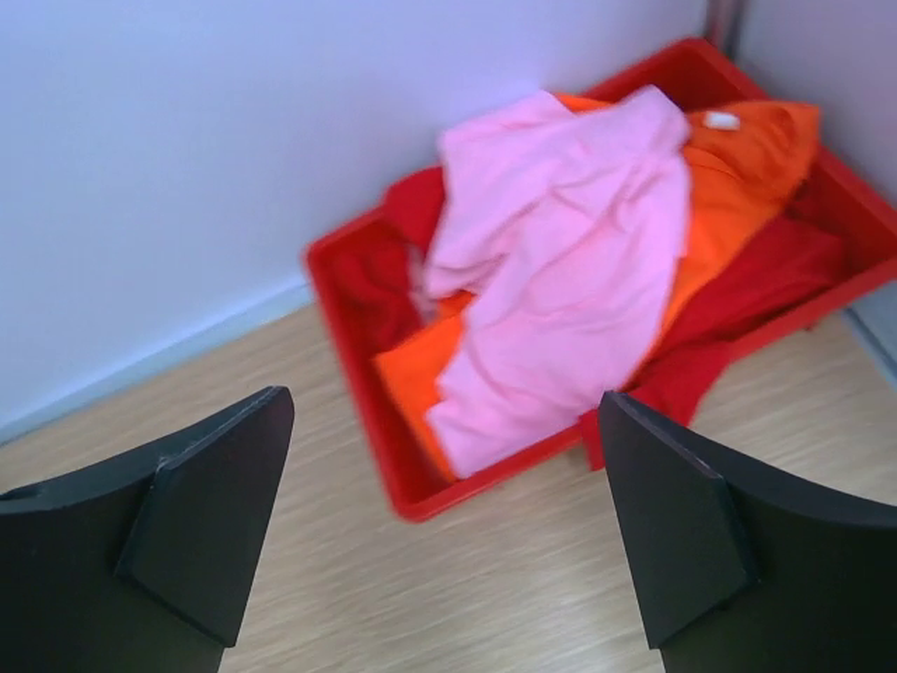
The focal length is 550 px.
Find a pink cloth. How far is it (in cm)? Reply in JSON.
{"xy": [565, 223], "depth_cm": 43.1}
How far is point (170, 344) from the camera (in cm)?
64.2
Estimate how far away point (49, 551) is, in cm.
6.1
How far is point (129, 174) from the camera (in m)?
0.446
